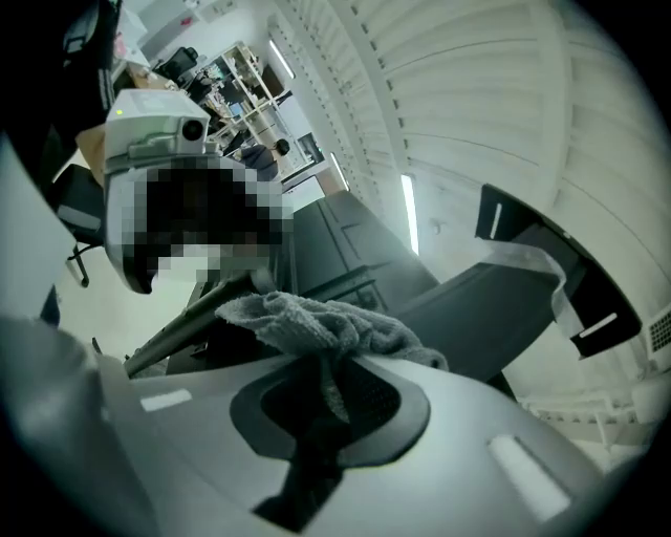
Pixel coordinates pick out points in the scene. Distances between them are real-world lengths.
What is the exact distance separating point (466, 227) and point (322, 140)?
167.56 inches

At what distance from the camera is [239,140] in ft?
7.37

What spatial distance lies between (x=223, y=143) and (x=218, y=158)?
4.99 metres

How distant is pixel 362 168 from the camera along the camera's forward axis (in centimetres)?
323.5

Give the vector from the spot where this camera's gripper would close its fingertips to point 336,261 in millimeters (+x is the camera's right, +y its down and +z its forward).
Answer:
(8, -66, 208)

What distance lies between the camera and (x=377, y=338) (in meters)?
0.10

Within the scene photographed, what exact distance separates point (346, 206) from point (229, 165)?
41.8 centimetres

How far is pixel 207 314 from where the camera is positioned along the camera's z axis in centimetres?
16.2

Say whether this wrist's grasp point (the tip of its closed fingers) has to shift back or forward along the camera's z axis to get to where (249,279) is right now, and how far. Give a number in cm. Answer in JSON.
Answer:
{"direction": "forward", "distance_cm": 4.4}

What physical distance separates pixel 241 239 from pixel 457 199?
1.99 meters

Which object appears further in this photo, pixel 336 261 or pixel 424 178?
pixel 424 178

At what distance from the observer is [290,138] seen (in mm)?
3657

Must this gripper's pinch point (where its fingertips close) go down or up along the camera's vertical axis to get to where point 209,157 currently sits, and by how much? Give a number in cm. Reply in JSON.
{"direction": "up", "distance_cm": 14.2}

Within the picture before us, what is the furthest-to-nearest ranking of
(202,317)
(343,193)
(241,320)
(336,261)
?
(343,193)
(336,261)
(202,317)
(241,320)

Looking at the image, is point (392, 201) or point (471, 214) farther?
point (392, 201)

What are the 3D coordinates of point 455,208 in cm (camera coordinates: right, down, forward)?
(134.7, -67.7, 146.2)

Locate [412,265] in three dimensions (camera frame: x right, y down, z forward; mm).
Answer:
(137, -4, 265)

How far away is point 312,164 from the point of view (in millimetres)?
3956

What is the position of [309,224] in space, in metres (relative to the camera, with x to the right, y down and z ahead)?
(-0.078, -0.130, 0.460)

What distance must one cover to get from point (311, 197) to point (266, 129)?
3484 millimetres

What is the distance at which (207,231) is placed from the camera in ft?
0.41

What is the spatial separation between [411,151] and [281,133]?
12.522 ft

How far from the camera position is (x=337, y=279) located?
238 mm

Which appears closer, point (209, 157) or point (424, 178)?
point (209, 157)

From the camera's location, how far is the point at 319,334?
3.48 inches

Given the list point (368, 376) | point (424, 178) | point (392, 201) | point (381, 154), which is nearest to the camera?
point (368, 376)

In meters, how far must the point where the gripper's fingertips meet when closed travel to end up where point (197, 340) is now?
0.22
